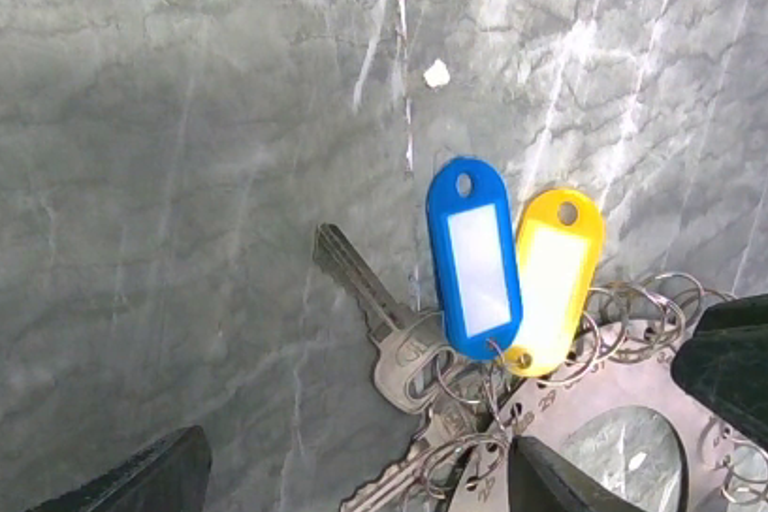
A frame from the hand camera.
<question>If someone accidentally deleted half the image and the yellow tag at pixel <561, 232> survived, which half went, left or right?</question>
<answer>left</answer>
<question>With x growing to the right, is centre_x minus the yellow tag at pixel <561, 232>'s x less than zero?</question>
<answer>yes</answer>
